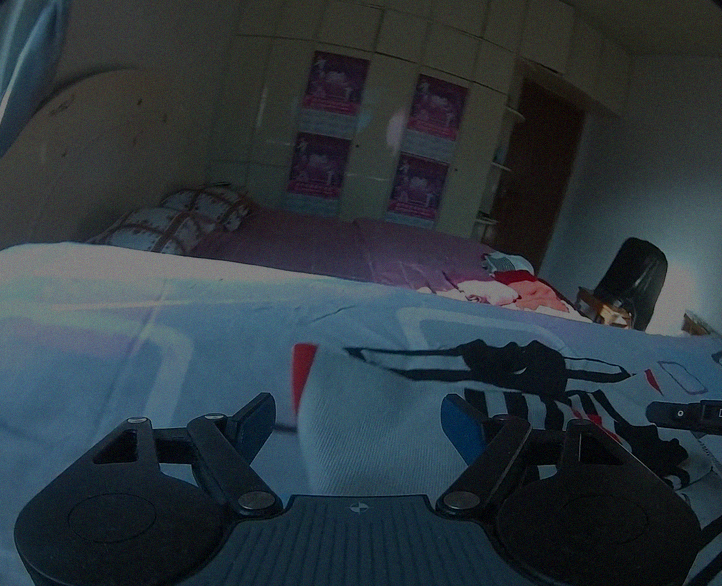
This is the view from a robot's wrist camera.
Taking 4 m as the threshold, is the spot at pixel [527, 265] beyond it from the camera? No.
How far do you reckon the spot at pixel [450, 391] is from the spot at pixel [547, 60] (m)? I get 3.03 m.
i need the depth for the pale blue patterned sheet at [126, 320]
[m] I'd estimate 0.24 m.
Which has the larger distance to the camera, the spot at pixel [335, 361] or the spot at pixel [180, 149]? Looks like the spot at pixel [180, 149].
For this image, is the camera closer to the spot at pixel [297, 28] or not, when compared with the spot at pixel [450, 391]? No.
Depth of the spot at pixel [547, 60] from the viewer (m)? The camera is 2.06 m from the spot at pixel [547, 60].
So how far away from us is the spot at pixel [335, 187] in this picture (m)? Maybe 2.40 m.
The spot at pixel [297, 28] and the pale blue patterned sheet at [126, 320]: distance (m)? ~2.44 m
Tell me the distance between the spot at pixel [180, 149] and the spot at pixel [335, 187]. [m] I'd say 1.13 m.
